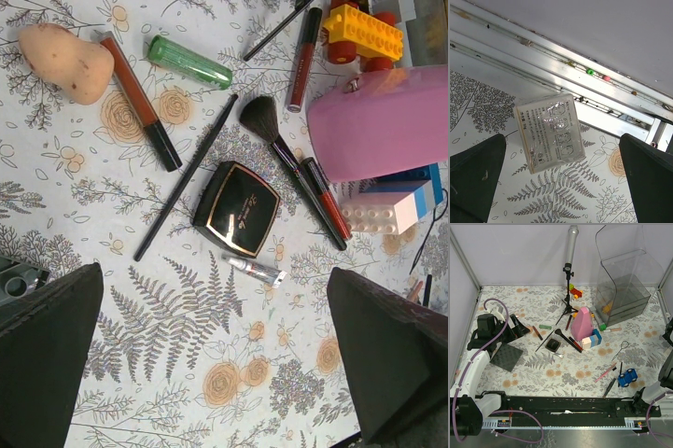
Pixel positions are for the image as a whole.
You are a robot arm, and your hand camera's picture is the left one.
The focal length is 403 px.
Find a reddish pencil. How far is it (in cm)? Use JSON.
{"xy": [139, 98], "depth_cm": 28.2}
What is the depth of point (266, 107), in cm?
34.6
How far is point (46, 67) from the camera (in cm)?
23.3
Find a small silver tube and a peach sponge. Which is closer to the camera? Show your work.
Small silver tube: at (255, 270), depth ≈ 35.5 cm
Peach sponge: at (66, 61), depth ≈ 23.2 cm
Depths: 23.2 < 35.5
Closer: peach sponge
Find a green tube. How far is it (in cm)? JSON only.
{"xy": [189, 62], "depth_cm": 29.8}
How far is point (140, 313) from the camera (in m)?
0.30
